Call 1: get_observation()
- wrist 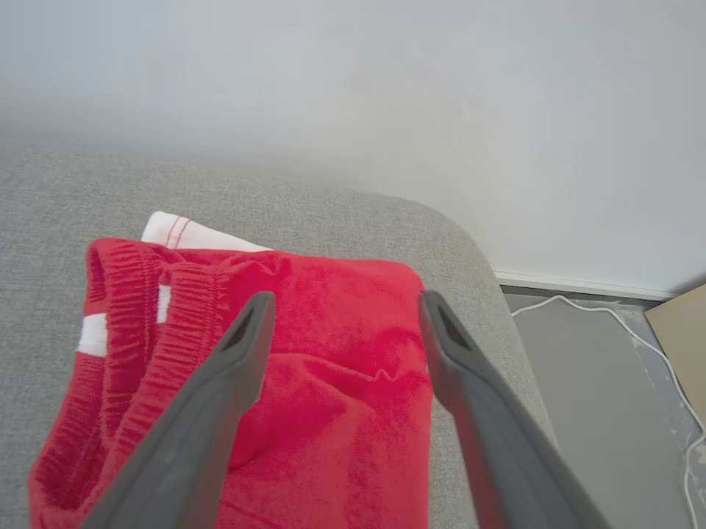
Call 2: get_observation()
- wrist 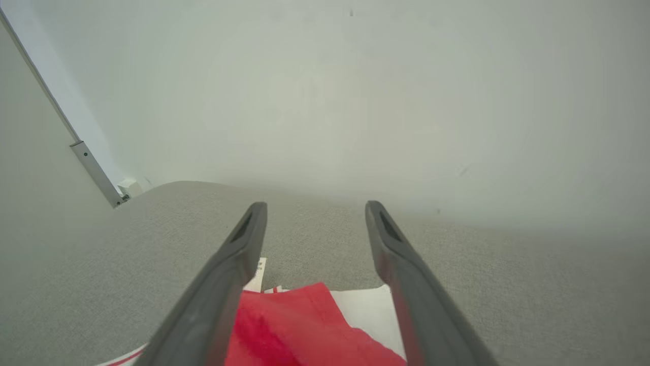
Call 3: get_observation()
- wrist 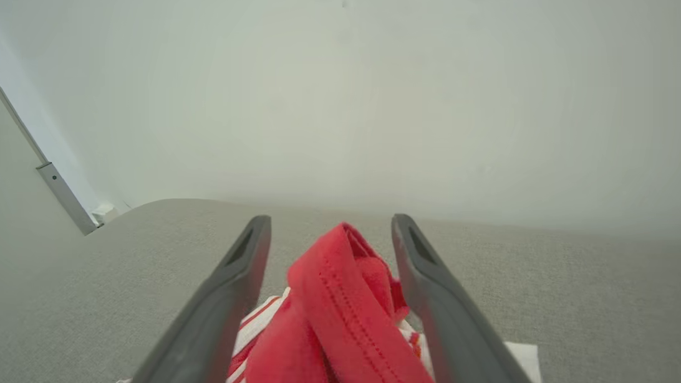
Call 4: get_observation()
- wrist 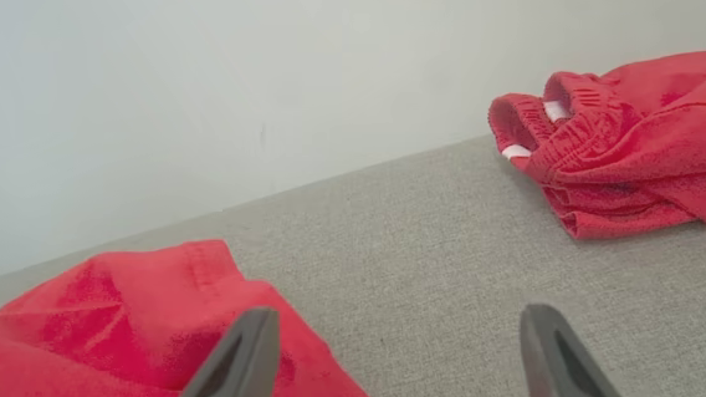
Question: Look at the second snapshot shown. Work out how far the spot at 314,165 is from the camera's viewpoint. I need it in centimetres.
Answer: 47.5 cm

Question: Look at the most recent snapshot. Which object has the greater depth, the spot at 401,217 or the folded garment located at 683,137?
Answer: the spot at 401,217

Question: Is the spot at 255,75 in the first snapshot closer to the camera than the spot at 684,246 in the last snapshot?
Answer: no

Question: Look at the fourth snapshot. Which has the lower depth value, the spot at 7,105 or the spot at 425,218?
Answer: the spot at 425,218

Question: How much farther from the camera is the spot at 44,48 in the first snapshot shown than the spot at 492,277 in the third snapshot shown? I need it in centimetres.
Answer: 4.3 cm

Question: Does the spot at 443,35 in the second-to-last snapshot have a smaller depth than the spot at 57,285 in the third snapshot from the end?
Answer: no

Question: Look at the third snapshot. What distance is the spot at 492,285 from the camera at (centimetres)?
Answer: 23.7 cm

